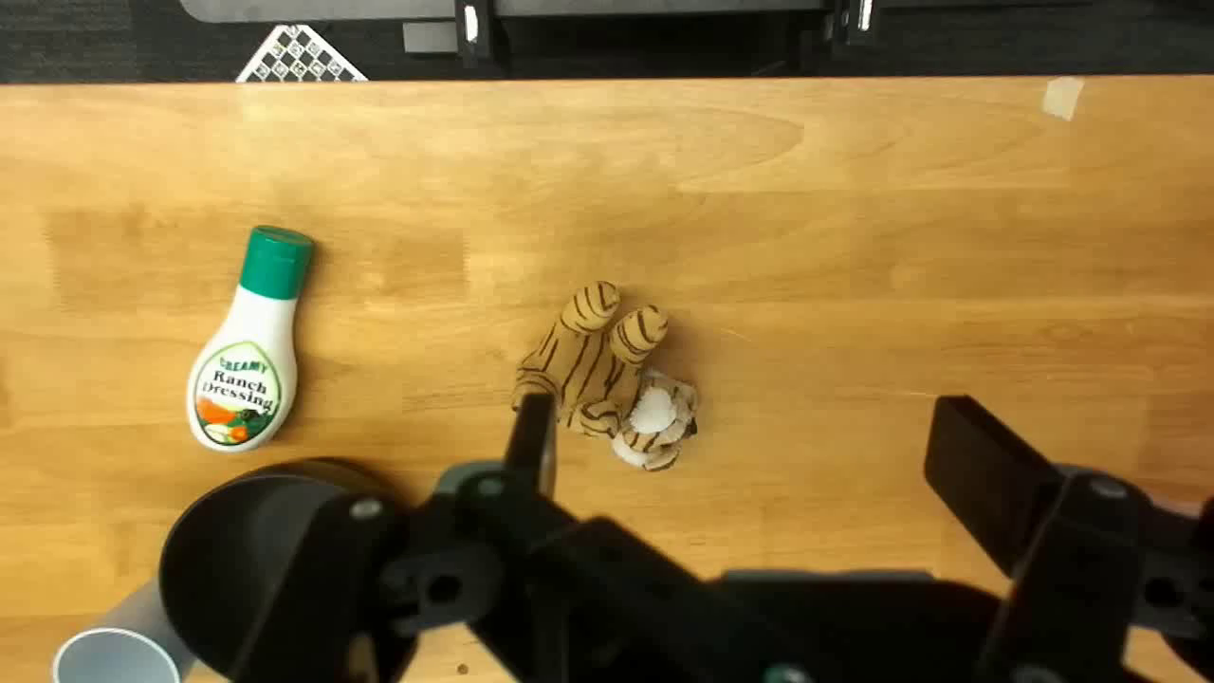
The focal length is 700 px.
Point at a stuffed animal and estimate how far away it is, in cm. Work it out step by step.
Position in the image: (630, 406)
Endpoints: (545, 337), (695, 409)
Span in pixels = √((695 − 545)² + (409 − 337)²) = 166 px
True span ≈ 11.0 cm
Distance from the camera = focal length × true span / span in pixels = 700 × 11.0 / 166 = 46.4 cm
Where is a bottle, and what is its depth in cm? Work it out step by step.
Position in the image: (242, 376)
Endpoints: (225, 451), (281, 228)
Span in pixels = √((281 − 225)² + (451 − 228)²) = 230 px
True span ≈ 15.1 cm
Distance from the camera = focal length × true span / span in pixels = 700 × 15.1 / 230 = 46.0 cm
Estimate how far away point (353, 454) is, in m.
0.51
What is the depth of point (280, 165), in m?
0.45
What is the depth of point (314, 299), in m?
0.48
